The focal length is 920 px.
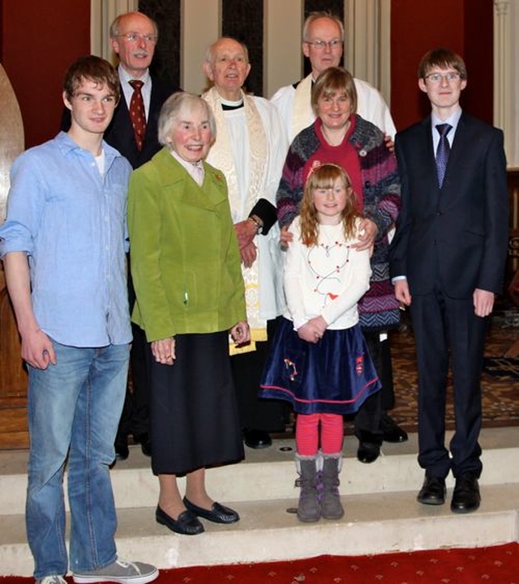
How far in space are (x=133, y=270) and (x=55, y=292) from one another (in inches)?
13.4

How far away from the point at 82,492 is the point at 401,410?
6.75 feet

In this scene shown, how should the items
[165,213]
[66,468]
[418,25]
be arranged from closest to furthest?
1. [165,213]
2. [66,468]
3. [418,25]

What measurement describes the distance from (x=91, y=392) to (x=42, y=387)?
0.68 ft

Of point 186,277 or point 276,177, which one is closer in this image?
point 186,277

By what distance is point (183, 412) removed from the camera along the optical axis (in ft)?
10.2

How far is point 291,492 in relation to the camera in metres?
3.68

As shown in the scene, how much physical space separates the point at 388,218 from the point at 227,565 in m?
1.38

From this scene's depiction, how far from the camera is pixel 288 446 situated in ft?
12.7

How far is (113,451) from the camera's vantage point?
2963 millimetres

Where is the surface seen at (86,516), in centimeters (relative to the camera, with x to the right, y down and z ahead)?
(-55, 72, 294)

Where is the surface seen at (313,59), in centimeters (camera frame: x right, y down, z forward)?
(22, -95, 377)

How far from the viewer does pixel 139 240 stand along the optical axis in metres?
2.95

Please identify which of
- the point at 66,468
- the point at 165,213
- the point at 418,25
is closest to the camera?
the point at 165,213

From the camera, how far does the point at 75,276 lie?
2732 millimetres

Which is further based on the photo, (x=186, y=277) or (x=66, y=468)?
(x=66, y=468)

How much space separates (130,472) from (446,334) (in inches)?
51.6

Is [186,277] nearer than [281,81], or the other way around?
[186,277]

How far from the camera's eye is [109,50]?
761 cm

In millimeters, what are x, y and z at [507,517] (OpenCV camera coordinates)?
(932, 848, 3473)

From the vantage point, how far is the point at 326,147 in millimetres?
3500

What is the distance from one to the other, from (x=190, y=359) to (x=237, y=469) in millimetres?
718

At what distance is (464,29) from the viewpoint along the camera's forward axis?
8.23 metres
